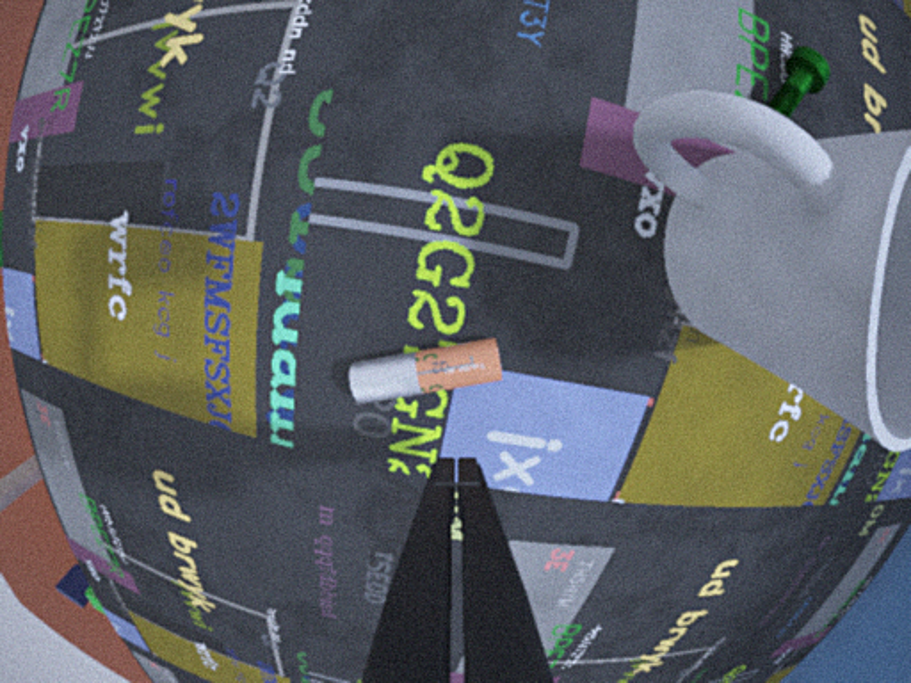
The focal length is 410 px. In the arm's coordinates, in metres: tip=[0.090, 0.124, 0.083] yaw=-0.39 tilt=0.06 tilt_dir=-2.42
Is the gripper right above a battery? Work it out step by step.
Battery: at (426, 370)
Going straight down, the gripper lands at: (458, 436)
Offset right in the image ≈ -0.010 m
Offset up in the image ≈ 0.032 m
Image right, in the arm's axes = (cos(yaw), sin(yaw)) = (cos(-0.39), sin(-0.39)) = (0.925, -0.380)
Image up, in the arm's axes = (-sin(yaw), cos(yaw)) = (0.380, 0.925)
Move = offset right × image right + offset up × image up = -0.010 × (0.925, -0.380) + 0.032 × (0.380, 0.925) = (0.003, 0.033) m
New position = tip + move = (0.090, 0.124) + (0.003, 0.033) = (0.093, 0.157) m
Distance to move = √(0.003² + 0.033²) = 0.033 m
Lined up (within 0.02 m)? 0.033 ≥ 0.02, so no
